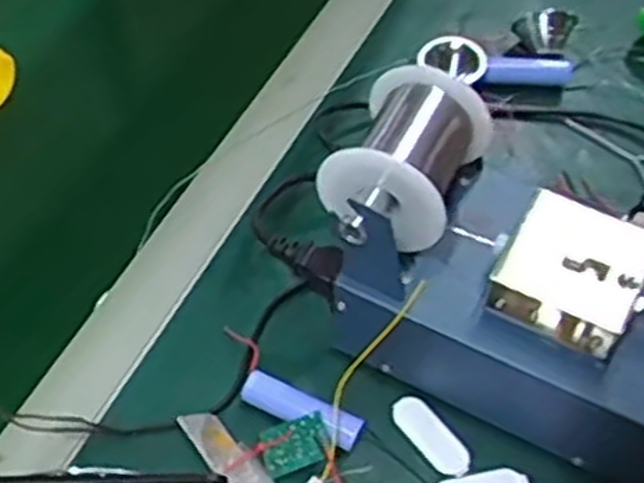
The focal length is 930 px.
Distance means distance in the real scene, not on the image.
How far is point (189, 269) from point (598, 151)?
0.272 m

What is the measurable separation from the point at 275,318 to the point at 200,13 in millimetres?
982

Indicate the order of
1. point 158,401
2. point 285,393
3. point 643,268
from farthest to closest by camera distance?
point 158,401 > point 285,393 > point 643,268

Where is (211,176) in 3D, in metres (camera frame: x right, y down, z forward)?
(-0.070, -0.041, 0.589)

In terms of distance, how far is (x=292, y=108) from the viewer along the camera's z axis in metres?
0.615

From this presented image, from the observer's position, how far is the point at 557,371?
17.38 inches

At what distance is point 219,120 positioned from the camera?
3.543 feet

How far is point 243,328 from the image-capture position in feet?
1.778

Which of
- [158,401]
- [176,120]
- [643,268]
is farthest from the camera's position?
[176,120]

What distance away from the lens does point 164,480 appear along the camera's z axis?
0.357 metres

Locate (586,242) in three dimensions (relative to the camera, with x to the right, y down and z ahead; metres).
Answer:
(0.127, 0.000, 0.454)

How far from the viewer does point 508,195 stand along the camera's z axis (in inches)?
20.38

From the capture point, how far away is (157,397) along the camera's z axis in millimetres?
559

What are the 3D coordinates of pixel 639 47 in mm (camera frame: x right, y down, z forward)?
(212, -130, 638)

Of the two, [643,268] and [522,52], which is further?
[522,52]

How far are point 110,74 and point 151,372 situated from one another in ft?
2.520

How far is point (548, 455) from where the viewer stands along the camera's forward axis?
0.478 m

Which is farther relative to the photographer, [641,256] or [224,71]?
[224,71]

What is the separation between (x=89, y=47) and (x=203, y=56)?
30.6cm

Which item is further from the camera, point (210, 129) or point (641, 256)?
point (210, 129)

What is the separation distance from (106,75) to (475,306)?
0.902m

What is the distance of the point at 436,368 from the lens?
0.490 m
